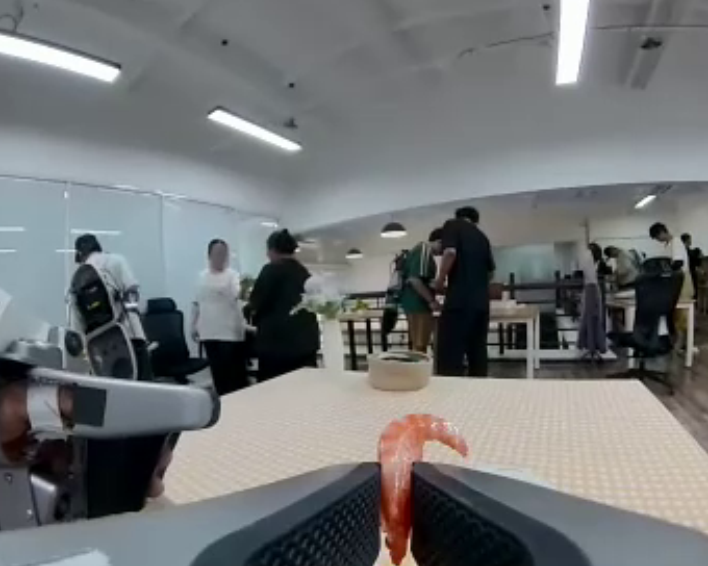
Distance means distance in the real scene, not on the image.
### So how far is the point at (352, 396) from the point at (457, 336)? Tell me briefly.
1.56m

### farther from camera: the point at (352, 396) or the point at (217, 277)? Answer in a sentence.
The point at (217, 277) is farther.

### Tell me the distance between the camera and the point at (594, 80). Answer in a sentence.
It's about 2.77m away.

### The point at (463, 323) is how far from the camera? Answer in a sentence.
It's 2.22m away.

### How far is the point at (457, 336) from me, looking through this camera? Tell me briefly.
2.24m, roughly.

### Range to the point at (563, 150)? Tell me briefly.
Approximately 3.15m.

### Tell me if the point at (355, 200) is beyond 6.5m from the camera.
nope

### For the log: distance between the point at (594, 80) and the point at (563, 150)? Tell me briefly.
About 1.00m apart.

